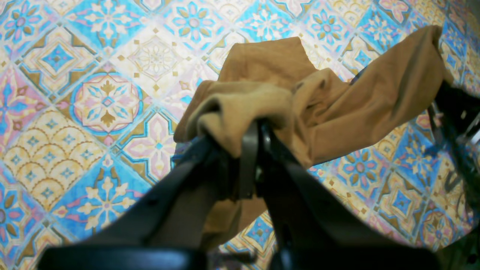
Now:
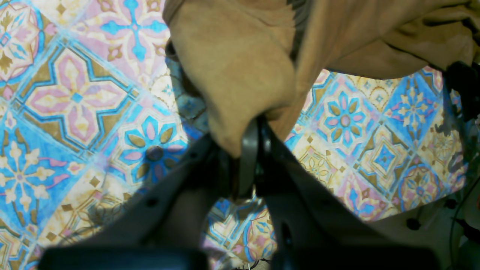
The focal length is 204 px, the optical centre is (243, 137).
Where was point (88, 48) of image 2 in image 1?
[171, 113]
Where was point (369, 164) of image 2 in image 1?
[388, 207]
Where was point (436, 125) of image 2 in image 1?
[443, 173]
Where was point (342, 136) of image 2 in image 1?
[359, 180]
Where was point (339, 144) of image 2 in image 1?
[357, 187]
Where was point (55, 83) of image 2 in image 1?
[146, 136]
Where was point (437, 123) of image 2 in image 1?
[443, 171]
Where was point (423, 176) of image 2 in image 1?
[439, 220]
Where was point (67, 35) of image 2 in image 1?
[158, 104]
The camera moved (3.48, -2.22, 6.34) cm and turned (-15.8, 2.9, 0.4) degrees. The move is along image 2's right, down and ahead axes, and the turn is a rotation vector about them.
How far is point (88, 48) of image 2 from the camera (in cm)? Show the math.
Match in image 1: (171, 113)
Lens distortion: small
Corrected for the turn = (171, 113) rotated by (15.8, -2.9, -0.4) degrees = (153, 52)
Parallax in x = 153 - 88 = 65 px
Pixels from centre = 153 - 243 = -90 px
Depth = (focal length * move right - pixels from centre * move ahead) / parallax = (204 * 3.48 - (-90) * 6.34) / 65 = (709.92 - (-570.6)) / 65 = 1280.52 / 65 = 19.7 cm
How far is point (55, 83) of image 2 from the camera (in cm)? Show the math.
Match in image 1: (146, 136)
Lens distortion: small
Corrected for the turn = (146, 136) rotated by (15.8, -2.9, -0.4) degrees = (128, 78)
Parallax in x = 128 - 55 = 73 px
Pixels from centre = 128 - 243 = -115 px
Depth = (focal length * move right - pixels from centre * move ahead) / parallax = (204 * 3.48 - (-115) * 6.34) / 73 = (709.92 - (-729.1)) / 73 = 1439.02 / 73 = 19.7 cm
